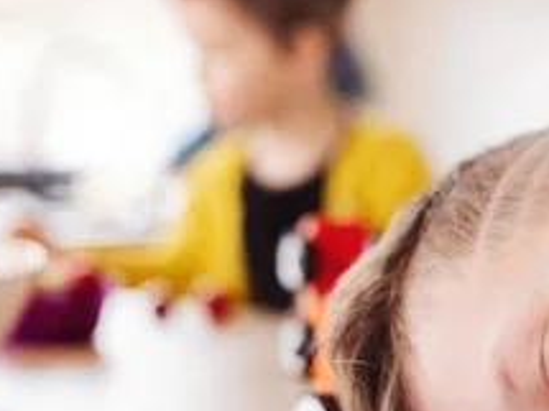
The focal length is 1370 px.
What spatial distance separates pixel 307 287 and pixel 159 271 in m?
0.89

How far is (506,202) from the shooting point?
736 millimetres

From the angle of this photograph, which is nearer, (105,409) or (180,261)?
(105,409)

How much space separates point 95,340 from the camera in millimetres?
1376

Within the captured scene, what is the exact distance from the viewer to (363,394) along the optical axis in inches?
30.3

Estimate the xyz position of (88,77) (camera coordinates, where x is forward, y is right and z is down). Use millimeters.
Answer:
(4003, -518, -356)

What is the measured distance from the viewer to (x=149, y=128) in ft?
13.2

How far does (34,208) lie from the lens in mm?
3207

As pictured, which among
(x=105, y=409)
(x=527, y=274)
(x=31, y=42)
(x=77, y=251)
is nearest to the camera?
(x=527, y=274)

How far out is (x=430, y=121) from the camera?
3584mm

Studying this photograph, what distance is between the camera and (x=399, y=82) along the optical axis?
3.65m

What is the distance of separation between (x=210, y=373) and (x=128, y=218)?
2.10m

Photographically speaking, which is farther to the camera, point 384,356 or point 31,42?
point 31,42

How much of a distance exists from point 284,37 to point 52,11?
1.60m

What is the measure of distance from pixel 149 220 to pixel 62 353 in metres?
1.84

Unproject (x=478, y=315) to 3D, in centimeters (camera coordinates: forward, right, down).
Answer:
(70, 11, 6)

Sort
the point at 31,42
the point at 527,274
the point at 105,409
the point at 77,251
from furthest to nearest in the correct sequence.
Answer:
the point at 31,42, the point at 77,251, the point at 105,409, the point at 527,274

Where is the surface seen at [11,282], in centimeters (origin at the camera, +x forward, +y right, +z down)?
(110, -20, 6)

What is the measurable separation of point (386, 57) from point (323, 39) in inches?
44.2

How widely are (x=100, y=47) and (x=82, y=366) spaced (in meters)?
2.87

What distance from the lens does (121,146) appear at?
13.3ft

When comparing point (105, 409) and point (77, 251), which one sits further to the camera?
point (77, 251)

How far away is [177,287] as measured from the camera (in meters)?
2.14
